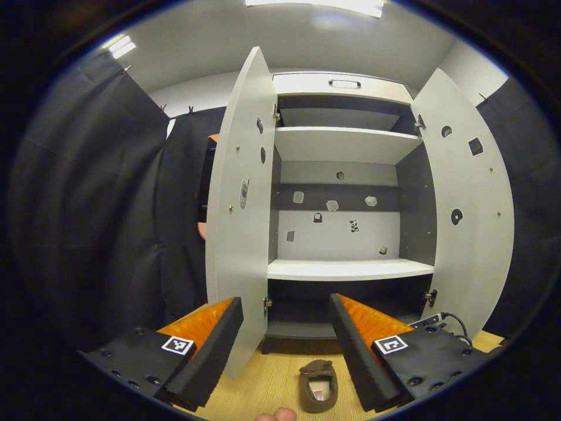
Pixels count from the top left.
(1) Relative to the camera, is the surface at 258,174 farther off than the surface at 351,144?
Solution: no
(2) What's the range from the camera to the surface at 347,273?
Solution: Somewhere near 455 mm.
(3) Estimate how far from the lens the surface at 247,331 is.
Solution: Depth: 296 mm.
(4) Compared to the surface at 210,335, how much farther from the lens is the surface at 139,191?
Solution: Approximately 696 mm.
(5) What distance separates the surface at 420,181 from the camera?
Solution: 491 mm.
